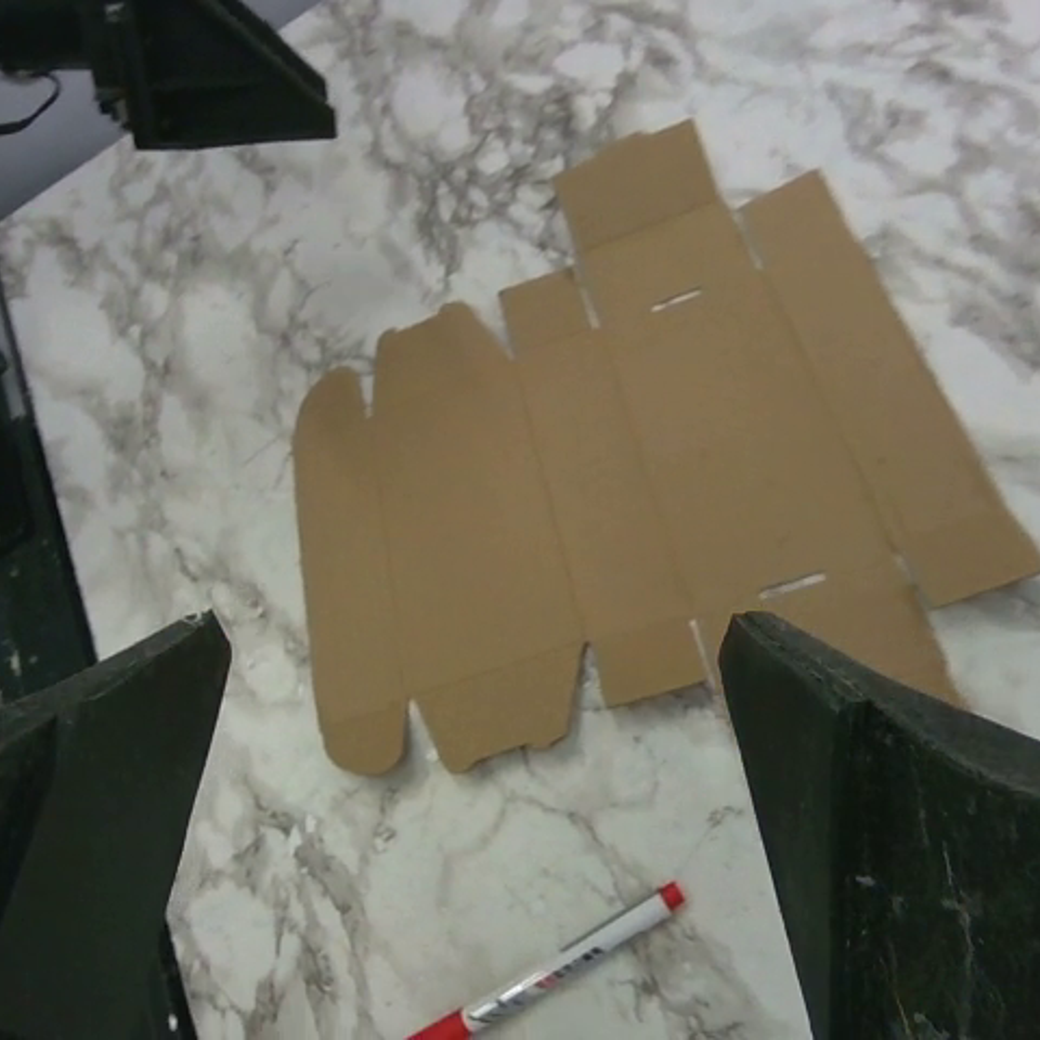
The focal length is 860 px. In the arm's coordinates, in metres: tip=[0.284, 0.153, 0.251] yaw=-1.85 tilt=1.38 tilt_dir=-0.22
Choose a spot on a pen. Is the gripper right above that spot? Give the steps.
Pen: at (625, 926)
Spot straight below the gripper: (660, 829)
Error right in the picture ≈ -0.016 m
Error up in the picture ≈ -0.037 m
Picture right, in the arm's axes = (cos(yaw), sin(yaw)) = (cos(-1.85), sin(-1.85)) = (-0.276, -0.961)
Picture up, in the arm's axes = (-sin(yaw), cos(yaw)) = (0.961, -0.276)
Move = error right × picture right + error up × picture up = -0.016 × (-0.276, -0.961) + (-0.037) × (0.961, -0.276) = (-0.031, 0.026) m
New position = tip + move = (0.284, 0.153) + (-0.031, 0.026) = (0.253, 0.179) m
Length of the move = √((-0.031)² + 0.026²) = 0.040 m
Lined up (within 0.02 m)? 0.040 ≥ 0.02, so no
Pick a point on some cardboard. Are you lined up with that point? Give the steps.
Cardboard: at (716, 432)
Spot straight below the gripper: (660, 829)
Error right in the picture ≈ 0.046 m
Error up in the picture ≈ 0.183 m
Picture right, in the arm's axes = (cos(yaw), sin(yaw)) = (cos(-1.85), sin(-1.85)) = (-0.276, -0.961)
Picture up, in the arm's axes = (-sin(yaw), cos(yaw)) = (0.961, -0.276)
Move = error right × picture right + error up × picture up = 0.046 × (-0.276, -0.961) + 0.183 × (0.961, -0.276) = (0.163, -0.095) m
New position = tip + move = (0.284, 0.153) + (0.163, -0.095) = (0.447, 0.058) m
Length of the move = √(0.163² + (-0.095)²) = 0.189 m
Lined up (within 0.02 m)? 0.189 ≥ 0.02, so no
